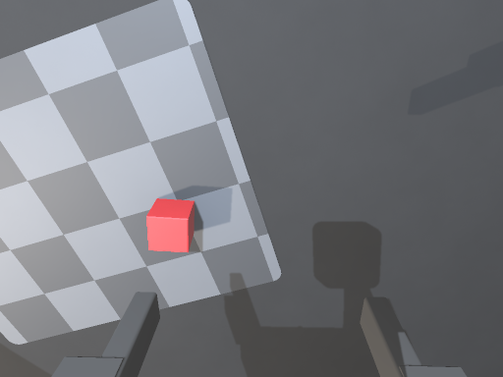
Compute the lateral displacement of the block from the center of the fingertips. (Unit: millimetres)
left 68
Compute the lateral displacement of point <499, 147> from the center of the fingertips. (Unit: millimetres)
right 194
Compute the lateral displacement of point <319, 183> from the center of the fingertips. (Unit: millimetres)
right 51
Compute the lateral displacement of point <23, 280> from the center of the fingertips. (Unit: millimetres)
left 229
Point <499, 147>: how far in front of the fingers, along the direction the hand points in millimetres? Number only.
145
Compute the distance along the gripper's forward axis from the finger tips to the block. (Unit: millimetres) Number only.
104
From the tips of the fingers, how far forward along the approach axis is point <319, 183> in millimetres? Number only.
140
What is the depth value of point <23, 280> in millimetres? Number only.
298
